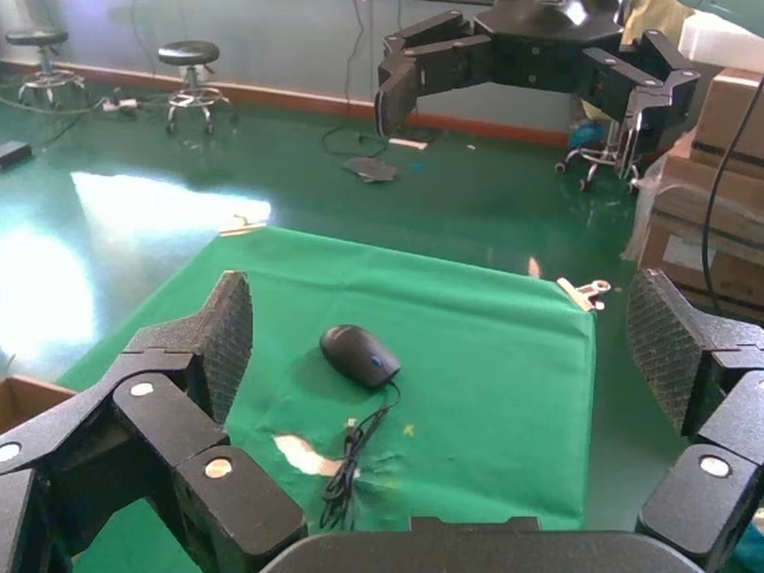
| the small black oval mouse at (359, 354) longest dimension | 96 mm |
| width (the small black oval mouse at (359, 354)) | 60 mm |
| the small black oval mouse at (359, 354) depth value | 691 mm |
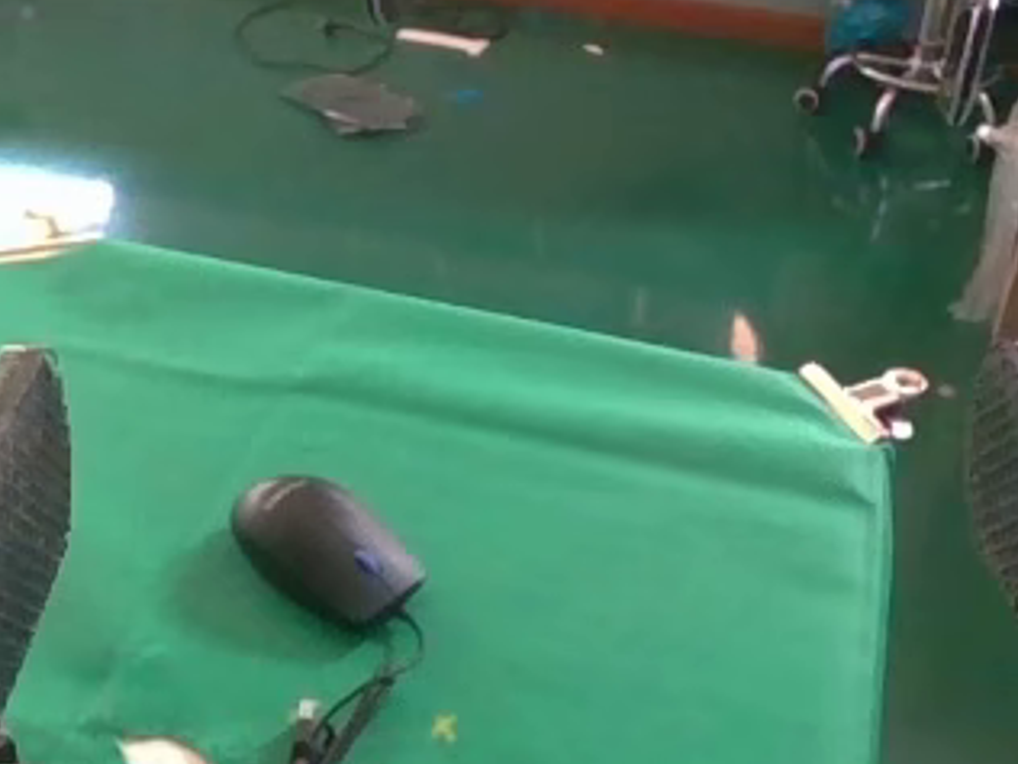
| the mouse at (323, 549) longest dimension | 96 mm |
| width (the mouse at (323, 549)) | 60 mm |
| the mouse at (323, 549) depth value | 691 mm |
